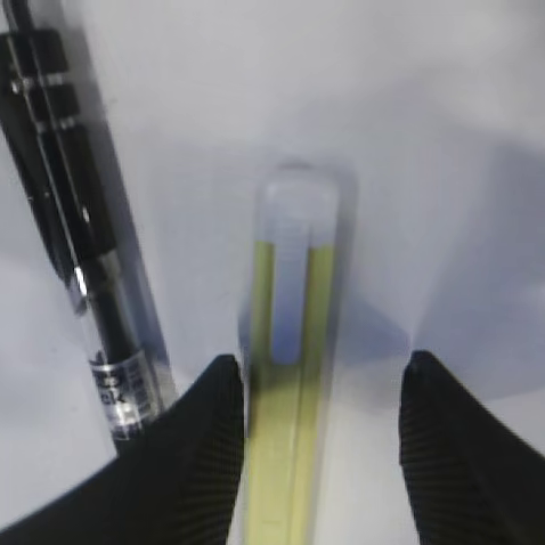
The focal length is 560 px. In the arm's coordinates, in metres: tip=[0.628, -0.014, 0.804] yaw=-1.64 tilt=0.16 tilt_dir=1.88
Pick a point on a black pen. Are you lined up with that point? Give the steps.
Black pen: pixel (29, 90)
Going straight down, the gripper lands at: (318, 368)
Gap right in the picture ~ -0.052 m
Gap up in the picture ~ 0.058 m
Picture right, in the arm's axes = (cos(yaw), sin(yaw)) = (cos(-1.64), sin(-1.64)) = (-0.069, -0.998)
Picture up, in the arm's axes = (-sin(yaw), cos(yaw)) = (0.998, -0.069)
Move = gap right * picture right + gap up * picture up = -0.052 * (-0.069, -0.998) + 0.058 * (0.998, -0.069) = (0.061, 0.048) m
Goal = tip + move = (0.628, -0.014) + (0.061, 0.048) = (0.689, 0.034) m
Length of the move = sqrt(0.061**2 + 0.048**2) = 0.078 m
Lined up (within 0.02 m)? 0.078 >= 0.02, so no
